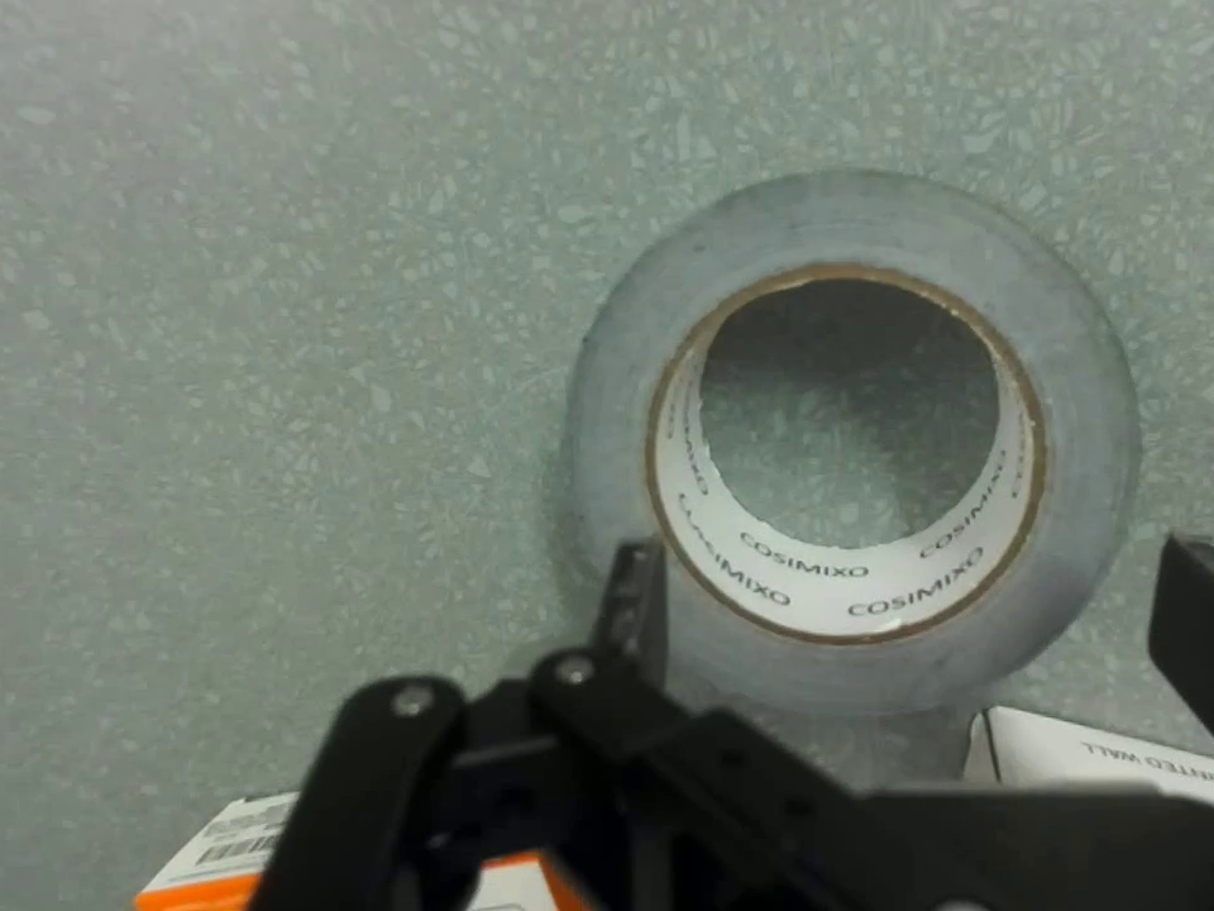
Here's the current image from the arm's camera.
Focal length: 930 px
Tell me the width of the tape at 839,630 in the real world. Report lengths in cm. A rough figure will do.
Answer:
Roughly 12 centimeters.
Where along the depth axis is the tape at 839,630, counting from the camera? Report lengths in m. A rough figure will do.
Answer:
Roughly 0.20 meters.
